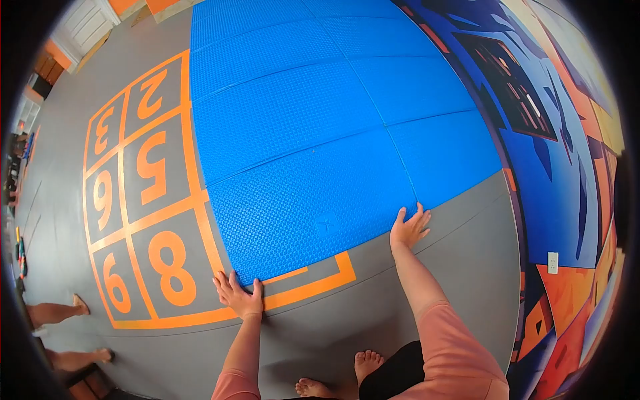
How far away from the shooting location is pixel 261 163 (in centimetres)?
59.2

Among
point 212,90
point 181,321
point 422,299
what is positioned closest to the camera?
point 422,299

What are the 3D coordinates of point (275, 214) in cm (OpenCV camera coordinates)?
(-12.2, 3.7, 58.3)

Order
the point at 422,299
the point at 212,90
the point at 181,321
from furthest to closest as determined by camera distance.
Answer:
the point at 212,90, the point at 181,321, the point at 422,299

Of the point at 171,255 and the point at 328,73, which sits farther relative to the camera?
the point at 328,73

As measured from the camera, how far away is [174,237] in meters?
0.543

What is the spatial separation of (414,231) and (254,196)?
1.649 ft

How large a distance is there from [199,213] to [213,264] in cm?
16.5

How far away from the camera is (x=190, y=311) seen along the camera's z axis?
1.872 ft

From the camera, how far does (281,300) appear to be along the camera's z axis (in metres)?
0.561

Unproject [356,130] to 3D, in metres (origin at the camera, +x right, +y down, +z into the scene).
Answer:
(0.128, -0.234, 0.637)

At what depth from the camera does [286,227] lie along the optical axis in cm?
58.1

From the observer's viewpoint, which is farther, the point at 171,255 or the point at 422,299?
the point at 171,255

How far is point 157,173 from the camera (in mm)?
568

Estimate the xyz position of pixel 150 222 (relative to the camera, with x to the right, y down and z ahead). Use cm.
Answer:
(-58.7, 7.4, 54.0)

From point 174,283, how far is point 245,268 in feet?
0.929

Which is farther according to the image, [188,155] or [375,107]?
[375,107]

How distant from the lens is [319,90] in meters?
0.649

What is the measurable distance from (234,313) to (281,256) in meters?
0.246

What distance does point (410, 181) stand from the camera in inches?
24.94

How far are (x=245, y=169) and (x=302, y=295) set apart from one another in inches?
16.31

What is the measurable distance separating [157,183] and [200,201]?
214 millimetres

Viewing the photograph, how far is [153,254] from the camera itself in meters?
0.528
